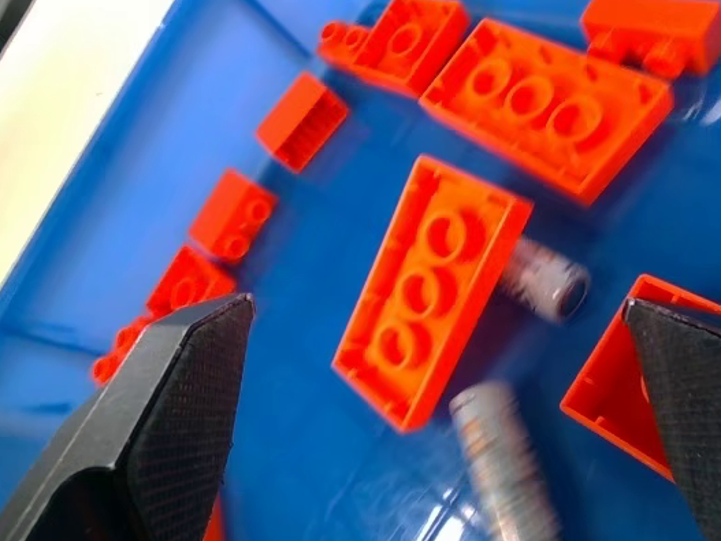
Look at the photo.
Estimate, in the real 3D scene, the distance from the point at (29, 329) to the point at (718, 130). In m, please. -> 0.223 metres
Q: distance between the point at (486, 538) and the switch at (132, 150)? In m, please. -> no switch in view
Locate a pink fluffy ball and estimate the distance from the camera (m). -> not found
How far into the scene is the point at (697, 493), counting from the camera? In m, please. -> 0.078 metres
